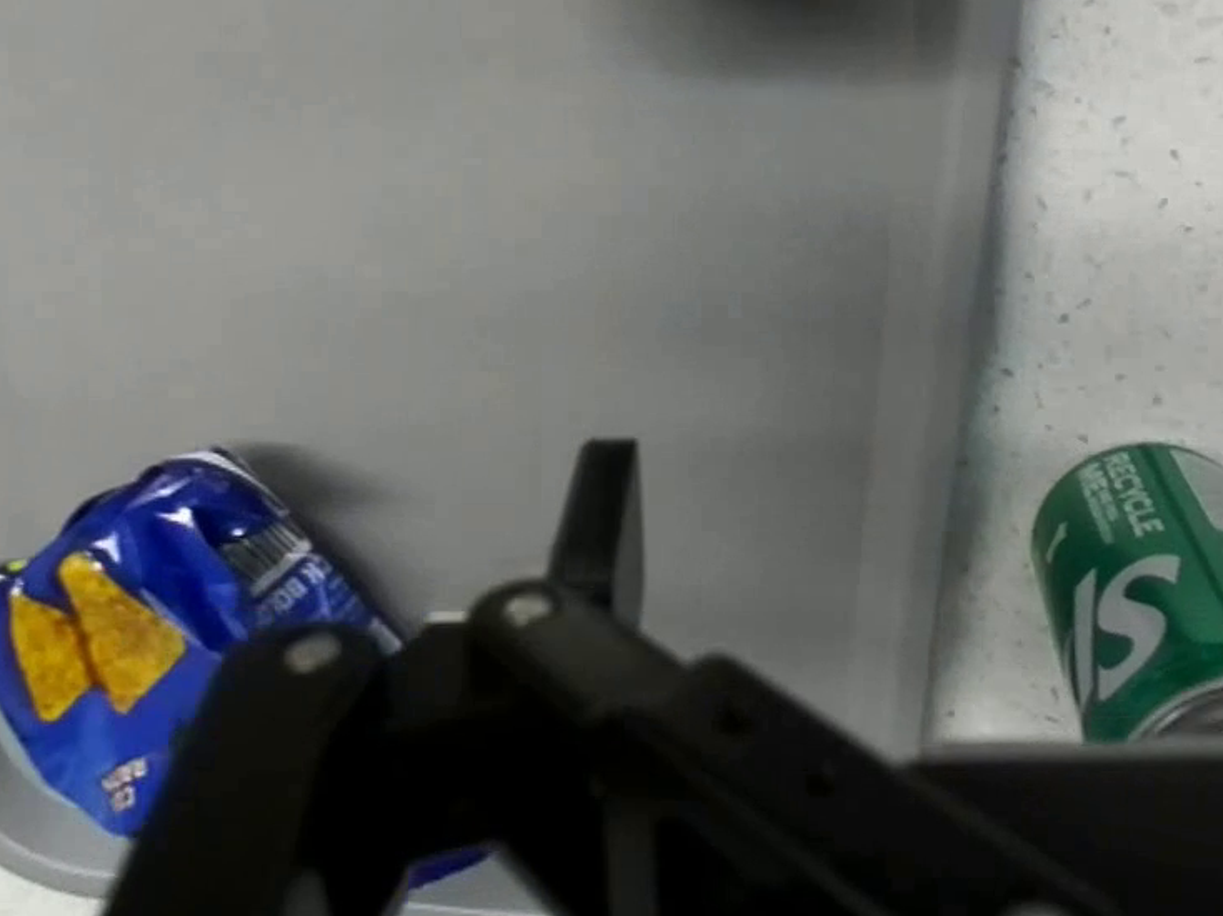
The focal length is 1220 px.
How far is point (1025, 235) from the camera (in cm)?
30.0
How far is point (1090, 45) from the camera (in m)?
0.283
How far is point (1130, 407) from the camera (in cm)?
31.3
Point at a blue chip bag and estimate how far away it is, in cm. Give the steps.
Position in the image: (147, 643)
Edge pixels: (8, 728), (295, 520)
Span in pixels = √((295 − 8)² + (728 − 520)²) = 354 px
Physical span ≈ 9.8 cm
Distance from the camera = focal length × physical span / span in pixels = 1220 × 9.8 / 354 = 33.8 cm
